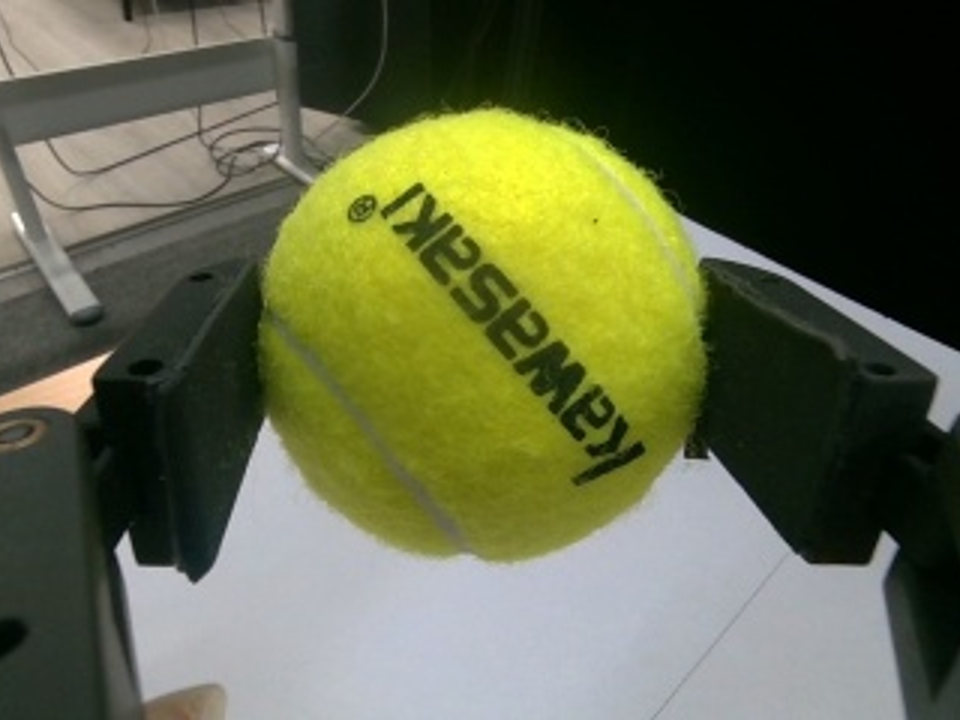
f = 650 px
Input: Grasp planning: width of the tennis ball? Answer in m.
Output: 0.068 meters
